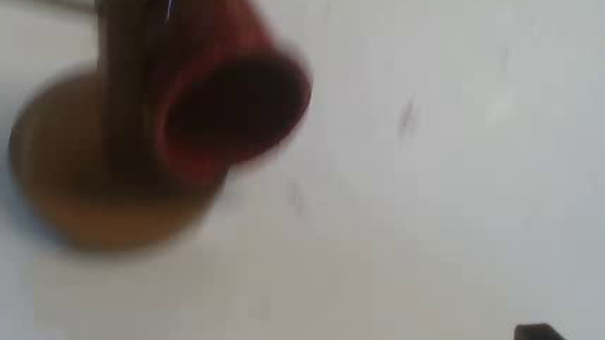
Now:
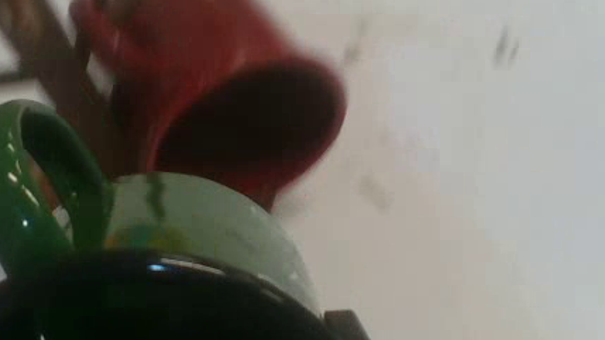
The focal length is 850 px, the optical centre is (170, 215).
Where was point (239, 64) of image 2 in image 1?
[243, 49]
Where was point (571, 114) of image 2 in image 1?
[446, 174]
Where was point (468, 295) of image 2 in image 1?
[354, 278]
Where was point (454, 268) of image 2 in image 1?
[347, 258]
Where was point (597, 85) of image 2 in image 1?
[467, 159]
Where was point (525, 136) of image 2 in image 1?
[412, 181]
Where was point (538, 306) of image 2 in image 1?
[401, 296]
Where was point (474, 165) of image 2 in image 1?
[373, 192]
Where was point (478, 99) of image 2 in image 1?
[383, 149]
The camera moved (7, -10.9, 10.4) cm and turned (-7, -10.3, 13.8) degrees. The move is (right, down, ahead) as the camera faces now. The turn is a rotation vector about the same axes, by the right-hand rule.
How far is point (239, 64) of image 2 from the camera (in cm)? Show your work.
Same point in image 1: (243, 49)
Lens distortion: small
With the camera's turn undone = (243, 49) rotated by (7, 10.3, -13.8) degrees = (347, -100)
Shift in y = -100 - 64 = -164 px
Pixels from centre = -100 - 215 = -315 px
Depth = (focal length · move down - pixels from centre · move ahead) / shift = (850 · (-10.9) - (-315) · 10.4) / (-164) = (-9265 - (-3276)) / (-164) = -5989 / (-164) = 36.5 cm
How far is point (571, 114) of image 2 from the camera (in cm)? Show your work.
Same point in image 1: (446, 174)
Lens distortion: small
With the camera's turn undone = (446, 174) rotated by (7, 10.3, -13.8) degrees = (600, -29)
Shift in y = -29 - 114 = -143 px
Pixels from centre = -29 - 215 = -244 px
Depth = (focal length · move down - pixels from centre · move ahead) / shift = (850 · (-10.9) - (-244) · 10.4) / (-143) = (-9265 - (-2537.6)) / (-143) = -6727.4 / (-143) = 47.0 cm
